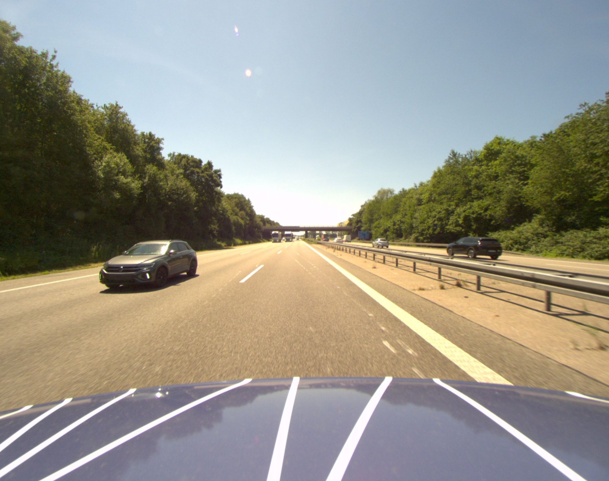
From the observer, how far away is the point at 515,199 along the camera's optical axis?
3777 centimetres

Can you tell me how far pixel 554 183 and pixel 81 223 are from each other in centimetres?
4916

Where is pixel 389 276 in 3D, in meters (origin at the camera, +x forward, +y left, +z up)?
(10.95, -3.34, -1.43)

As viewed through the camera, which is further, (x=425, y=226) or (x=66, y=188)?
(x=425, y=226)

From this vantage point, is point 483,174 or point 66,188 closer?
point 66,188

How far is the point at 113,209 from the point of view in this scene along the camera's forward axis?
23.6 m

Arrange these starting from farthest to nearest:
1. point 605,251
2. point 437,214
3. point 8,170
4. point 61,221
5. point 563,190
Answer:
point 437,214 → point 563,190 → point 605,251 → point 61,221 → point 8,170

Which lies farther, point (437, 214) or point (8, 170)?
point (437, 214)

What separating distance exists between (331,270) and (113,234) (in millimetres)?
25347

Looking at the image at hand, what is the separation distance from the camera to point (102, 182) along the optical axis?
22471 mm

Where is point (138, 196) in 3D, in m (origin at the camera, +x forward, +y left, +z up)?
(28.77, 17.95, 4.68)

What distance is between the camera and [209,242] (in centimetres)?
4722

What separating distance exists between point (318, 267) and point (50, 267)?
16.1 metres

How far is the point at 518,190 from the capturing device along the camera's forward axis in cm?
3806

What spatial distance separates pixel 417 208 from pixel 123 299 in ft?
221

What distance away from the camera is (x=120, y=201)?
24.6 m

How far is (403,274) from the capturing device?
1157 centimetres

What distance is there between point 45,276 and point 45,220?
10.1 meters

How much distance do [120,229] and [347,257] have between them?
22.9 m

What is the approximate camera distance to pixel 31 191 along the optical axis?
17.9 m

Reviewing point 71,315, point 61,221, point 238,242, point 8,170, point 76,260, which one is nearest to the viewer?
point 71,315

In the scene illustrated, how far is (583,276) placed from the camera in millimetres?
11710

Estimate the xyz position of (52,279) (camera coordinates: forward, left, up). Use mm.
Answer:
(12247, 11681, -1805)
